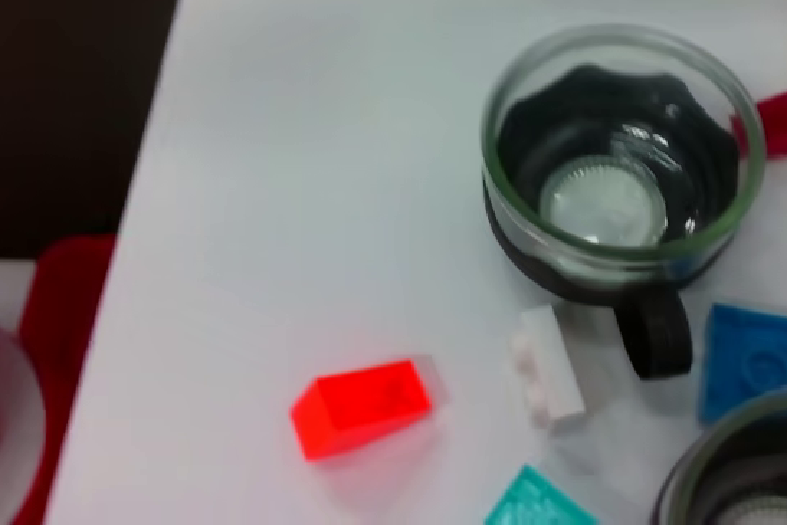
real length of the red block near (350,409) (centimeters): 3.6
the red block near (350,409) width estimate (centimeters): 1.9
